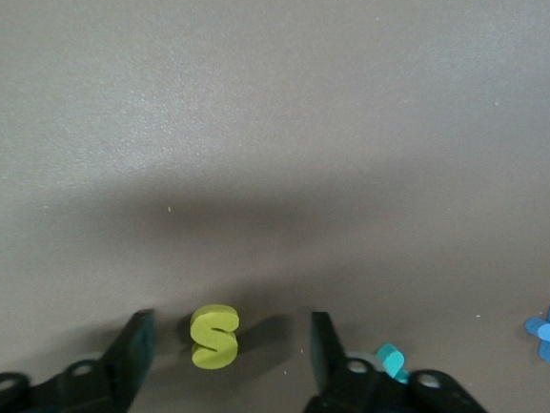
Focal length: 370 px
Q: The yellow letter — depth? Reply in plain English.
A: About 15.3 centimeters.
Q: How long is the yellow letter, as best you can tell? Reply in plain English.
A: That's around 2.6 centimeters.
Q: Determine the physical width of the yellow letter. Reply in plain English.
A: roughly 1.8 centimeters
